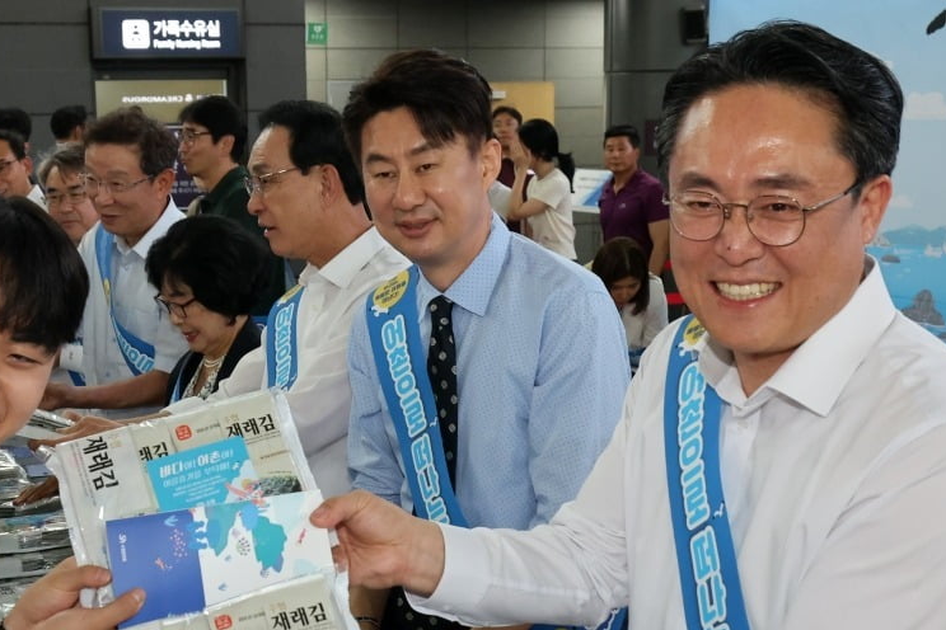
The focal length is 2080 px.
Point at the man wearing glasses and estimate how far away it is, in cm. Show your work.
Location: (331, 277)
Edges: (303, 100), (324, 490)
Size in pixels = sqrt((324 - 303)**2 + (490 - 100)**2) = 391 px
Actual size ~ 56.3 cm
Depth = focal length * actual size / size in pixels = 2080 * 56.3 / 391 = 299.5 cm
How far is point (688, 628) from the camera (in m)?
1.95
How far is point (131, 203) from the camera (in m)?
3.66
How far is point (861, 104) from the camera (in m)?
1.85
